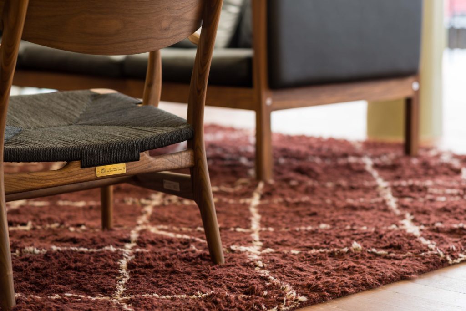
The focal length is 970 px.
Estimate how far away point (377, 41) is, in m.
3.776
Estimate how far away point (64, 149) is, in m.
2.161
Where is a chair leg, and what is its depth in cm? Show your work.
Location: (207, 206)
Edge pixels: (196, 150), (218, 263)
Apparent size = √((218 - 196)² + (263 - 150)²) = 115 px
Physical size ≈ 28.8 cm
Depth = focal length · physical size / apparent size = 970 · 28.8 / 115 = 242.9 cm
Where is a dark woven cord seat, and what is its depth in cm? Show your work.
Location: (86, 128)
Edge pixels: (7, 128), (191, 128)
Apparent size = 191 - 7 = 184 px
Physical size ≈ 44.4 cm
Depth = focal length · physical size / apparent size = 970 · 44.4 / 184 = 234.1 cm
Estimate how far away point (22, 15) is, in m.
2.017
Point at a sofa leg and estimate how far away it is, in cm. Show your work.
Location: (264, 146)
Edge pixels: (264, 109), (265, 180)
Apparent size = √((265 - 264)² + (180 - 109)²) = 71 px
Physical size ≈ 25.2 cm
Depth = focal length · physical size / apparent size = 970 · 25.2 / 71 = 344.3 cm
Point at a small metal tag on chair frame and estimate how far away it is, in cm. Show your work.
Location: (110, 170)
Edge pixels: (95, 172), (125, 167)
Apparent size = √((125 - 95)² + (172 - 167)²) = 30 px
Physical size ≈ 7.1 cm
Depth = focal length · physical size / apparent size = 970 · 7.1 / 30 = 229.6 cm
